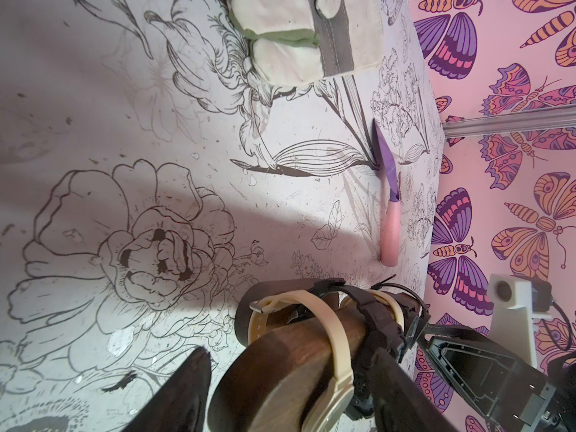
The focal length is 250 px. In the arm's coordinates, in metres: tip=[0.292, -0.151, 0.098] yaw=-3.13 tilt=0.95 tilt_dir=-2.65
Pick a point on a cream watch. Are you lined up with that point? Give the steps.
Cream watch: at (337, 342)
Spot straight below the gripper: (292, 362)
Gap right in the picture ≈ 0.019 m
Gap up in the picture ≈ 0.002 m
Picture right, in the arm's axes = (cos(yaw), sin(yaw)) = (cos(-3.13), sin(-3.13)) = (-1.000, -0.012)
Picture up, in the arm's axes = (-sin(yaw), cos(yaw)) = (0.012, -1.000)
Move = gap right * picture right + gap up * picture up = 0.019 * (-1.000, -0.012) + 0.002 * (0.012, -1.000) = (-0.019, -0.002) m
Target = tip + move = (0.292, -0.151) + (-0.019, -0.002) = (0.273, -0.153) m
Distance to move = sqrt((-0.019)^2 + (-0.002)^2) = 0.019 m
Lined up (within 0.02 m)? 0.019 < 0.02, so yes
